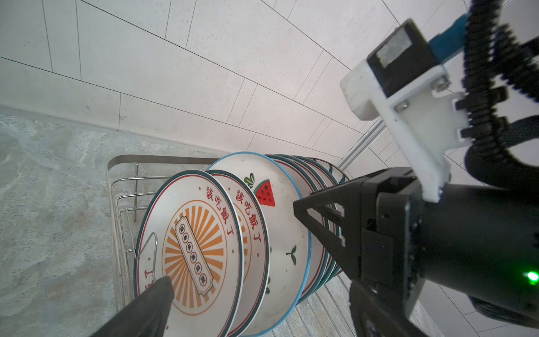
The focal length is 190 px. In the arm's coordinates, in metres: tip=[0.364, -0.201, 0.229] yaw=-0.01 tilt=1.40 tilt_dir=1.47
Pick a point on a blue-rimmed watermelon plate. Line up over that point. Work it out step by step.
Blue-rimmed watermelon plate: at (280, 233)
Going straight down, the gripper lands: below the picture
Error right in the picture ≈ 0.055 m
Error up in the picture ≈ 0.087 m
Picture right, in the arm's axes = (cos(yaw), sin(yaw)) = (cos(-0.01), sin(-0.01)) = (1.000, -0.010)
Picture up, in the arm's axes = (-sin(yaw), cos(yaw)) = (0.010, 1.000)
Move = error right × picture right + error up × picture up = 0.055 × (1.000, -0.010) + 0.087 × (0.010, 1.000) = (0.056, 0.086) m
Target = tip + move = (0.364, -0.201) + (0.056, 0.086) = (0.420, -0.115) m
Length of the move = √(0.056² + 0.086²) = 0.103 m
Lined up already (within 0.02 m)? 0.103 ≥ 0.02, so no
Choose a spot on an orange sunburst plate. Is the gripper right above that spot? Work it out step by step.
Orange sunburst plate: at (192, 250)
Going straight down, the gripper lands: below the picture
Error right in the picture ≈ -0.024 m
Error up in the picture ≈ 0.077 m
Picture right, in the arm's axes = (cos(yaw), sin(yaw)) = (cos(-0.01), sin(-0.01)) = (1.000, -0.010)
Picture up, in the arm's axes = (-sin(yaw), cos(yaw)) = (0.010, 1.000)
Move = error right × picture right + error up × picture up = -0.024 × (1.000, -0.010) + 0.077 × (0.010, 1.000) = (-0.023, 0.077) m
Target = tip + move = (0.364, -0.201) + (-0.023, 0.077) = (0.341, -0.124) m
Length of the move = √((-0.023)² + 0.077²) = 0.080 m
Lined up (within 0.02 m)? 0.080 ≥ 0.02, so no
